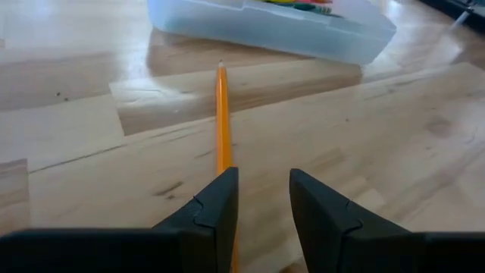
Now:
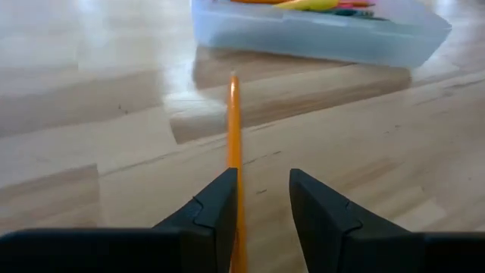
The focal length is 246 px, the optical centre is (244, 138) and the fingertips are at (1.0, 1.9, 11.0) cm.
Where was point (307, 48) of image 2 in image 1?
[266, 39]
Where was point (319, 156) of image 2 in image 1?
[273, 148]
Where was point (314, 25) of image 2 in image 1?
[273, 17]
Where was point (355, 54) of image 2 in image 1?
[312, 49]
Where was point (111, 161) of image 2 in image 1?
[44, 155]
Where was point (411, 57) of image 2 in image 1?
[362, 54]
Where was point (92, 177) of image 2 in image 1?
[20, 173]
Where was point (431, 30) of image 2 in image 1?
[380, 31]
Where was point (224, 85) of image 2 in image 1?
[182, 74]
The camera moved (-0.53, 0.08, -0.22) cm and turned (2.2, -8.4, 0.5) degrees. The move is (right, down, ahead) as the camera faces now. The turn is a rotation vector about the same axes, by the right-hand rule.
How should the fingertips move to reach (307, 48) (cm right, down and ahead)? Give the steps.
In image 1: (266, 39)
Lens distortion: small
Without the rotation = (266, 39) rotated by (-2.2, 8.4, -0.5) degrees = (302, 47)
Shift in x = 302 − 307 = -5 px, too small to triangulate
Depth by eye ≈ 20.8 cm
Right of the camera = (x − centre x) × depth ÷ focal length = (307 − 244) × 20.8 ÷ 246 = 5.3 cm
Down from the camera = (y − centre y) × depth ÷ focal length = (48 − 138) × 20.8 ÷ 246 = -7.6 cm
From the fingertips = (right, down, depth) − fingertips = (5.3, -7.6, 20.8) − (1.0, 1.9, 11.0) = (4.3, -9.5, 9.8) cm
If I closed now, would that point be between the fingertips? no
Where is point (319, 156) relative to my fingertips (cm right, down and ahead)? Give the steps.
In image 1: (273, 148)
Lens distortion: small
Without the rotation = (273, 148) rotated by (-2.2, 8.4, -0.5) degrees = (311, 158)
Shift in x = 311 − 319 = -8 px, too small to triangulate
Depth by eye ≈ 13.8 cm
Right of the camera = (x − centre x) × depth ÷ focal length = (319 − 244) × 13.8 ÷ 246 = 4.2 cm
Down from the camera = (y − centre y) × depth ÷ focal length = (156 − 138) × 13.8 ÷ 246 = 1.0 cm
From the fingertips = (right, down, depth) − fingertips = (4.2, 1.0, 13.8) − (1.0, 1.9, 11.0) = (3.2, -0.9, 2.8) cm
If I closed now, would that point be between the fingertips? no
